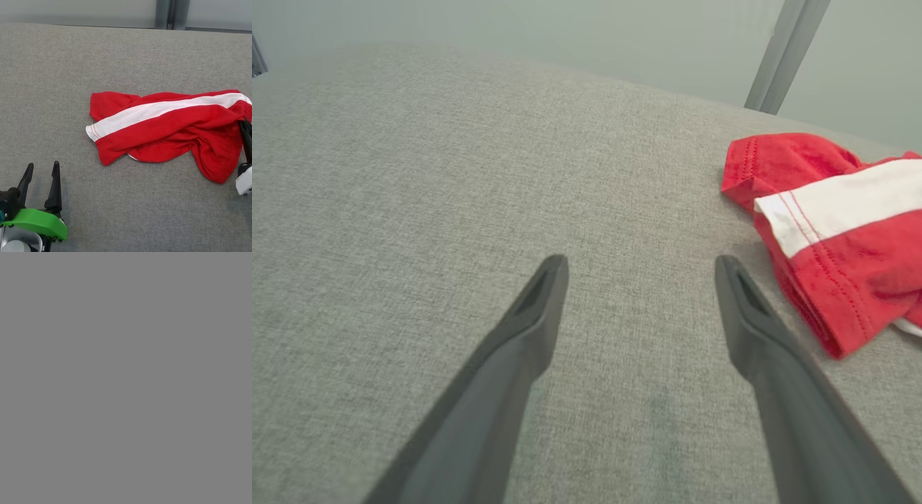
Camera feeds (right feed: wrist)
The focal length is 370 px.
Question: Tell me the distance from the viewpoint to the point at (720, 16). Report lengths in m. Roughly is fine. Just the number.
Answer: 0.57

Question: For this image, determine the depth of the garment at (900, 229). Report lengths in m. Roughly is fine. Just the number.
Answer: 0.15

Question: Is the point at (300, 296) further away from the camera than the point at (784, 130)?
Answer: No

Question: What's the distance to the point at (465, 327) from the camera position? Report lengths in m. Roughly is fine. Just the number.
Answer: 0.16

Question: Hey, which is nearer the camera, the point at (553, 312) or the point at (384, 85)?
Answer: point at (553, 312)

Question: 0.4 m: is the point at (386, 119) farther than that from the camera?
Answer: No

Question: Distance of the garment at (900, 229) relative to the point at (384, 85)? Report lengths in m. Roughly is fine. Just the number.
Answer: 0.36

